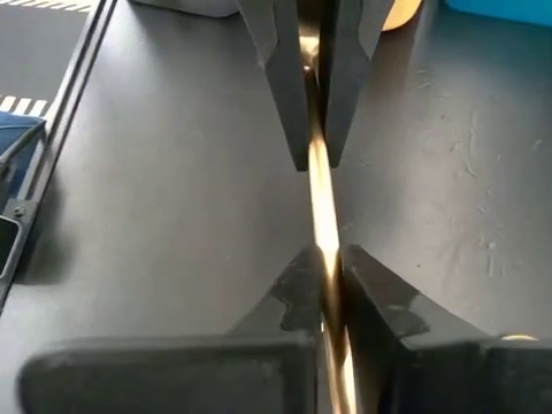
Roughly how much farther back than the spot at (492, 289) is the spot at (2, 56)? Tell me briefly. 0.128 m farther.
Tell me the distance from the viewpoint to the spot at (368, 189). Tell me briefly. I'd estimate 0.256 m.
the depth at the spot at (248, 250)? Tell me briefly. That's 0.255 m.
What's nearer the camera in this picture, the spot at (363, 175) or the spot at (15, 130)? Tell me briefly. That would be the spot at (363, 175).
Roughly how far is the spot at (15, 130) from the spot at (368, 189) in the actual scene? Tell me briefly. My estimate is 0.289 m.
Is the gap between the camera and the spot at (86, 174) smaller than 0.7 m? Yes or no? yes
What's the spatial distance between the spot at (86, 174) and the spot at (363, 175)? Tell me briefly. I'd say 0.210 m.
